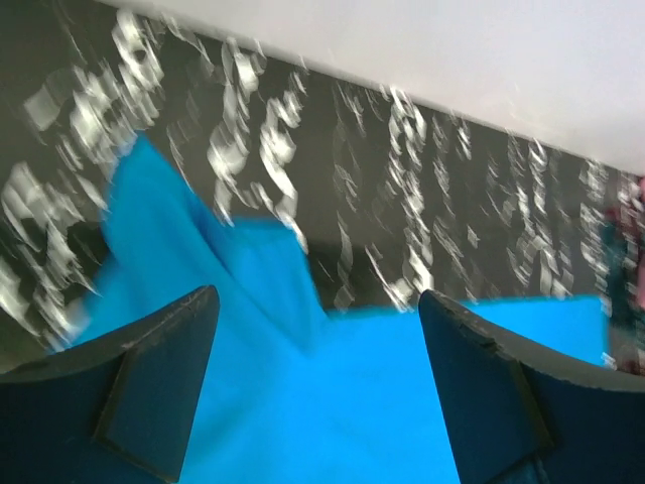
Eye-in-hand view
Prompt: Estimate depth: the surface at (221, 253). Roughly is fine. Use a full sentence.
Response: The surface at (221, 253) sits 0.25 metres from the camera.

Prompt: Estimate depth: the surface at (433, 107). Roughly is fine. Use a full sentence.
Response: The surface at (433, 107) sits 0.40 metres from the camera.

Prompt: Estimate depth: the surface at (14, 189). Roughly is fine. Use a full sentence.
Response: The surface at (14, 189) sits 0.22 metres from the camera.

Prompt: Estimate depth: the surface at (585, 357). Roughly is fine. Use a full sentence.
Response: The surface at (585, 357) sits 0.48 metres from the camera.

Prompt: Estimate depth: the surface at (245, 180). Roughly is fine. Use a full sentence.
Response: The surface at (245, 180) sits 0.29 metres from the camera.

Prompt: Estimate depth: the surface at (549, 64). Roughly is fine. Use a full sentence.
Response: The surface at (549, 64) sits 0.33 metres from the camera.

